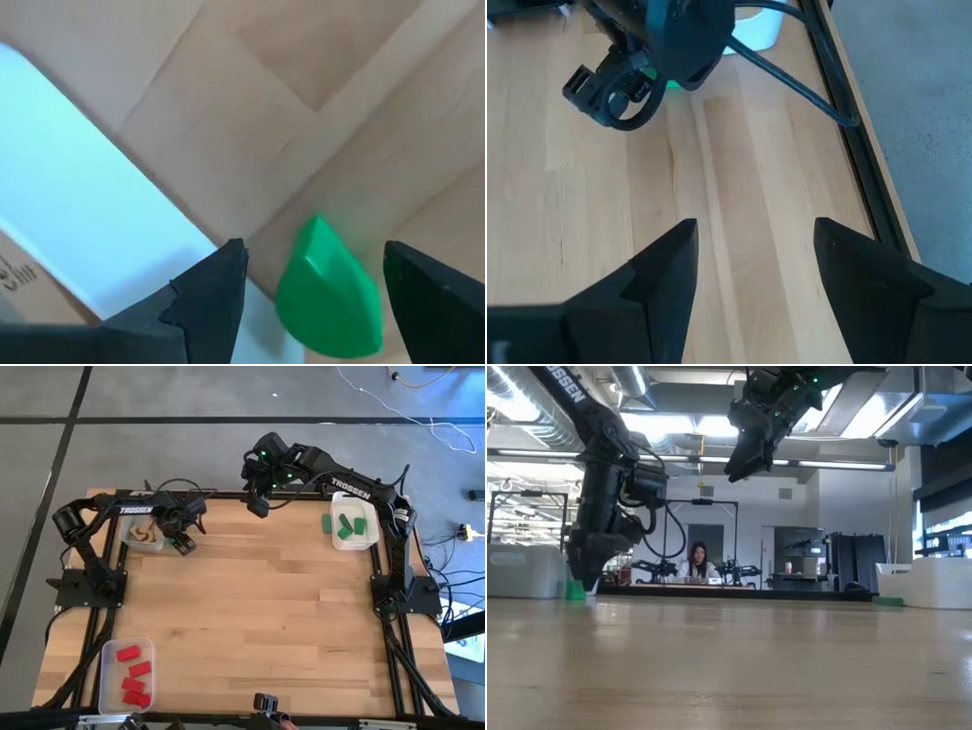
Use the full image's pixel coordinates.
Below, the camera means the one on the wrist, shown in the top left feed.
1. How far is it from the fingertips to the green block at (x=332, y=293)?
1.1 cm.
